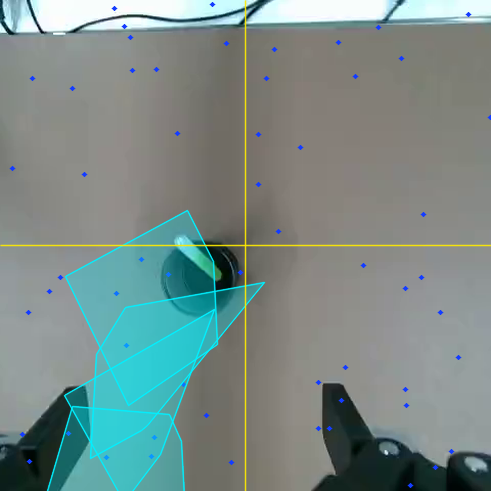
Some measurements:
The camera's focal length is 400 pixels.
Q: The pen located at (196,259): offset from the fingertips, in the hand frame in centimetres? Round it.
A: left 3, up 1, forward 31
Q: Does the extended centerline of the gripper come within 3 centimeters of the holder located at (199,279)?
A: no
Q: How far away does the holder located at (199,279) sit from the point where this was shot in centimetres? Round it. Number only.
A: 54
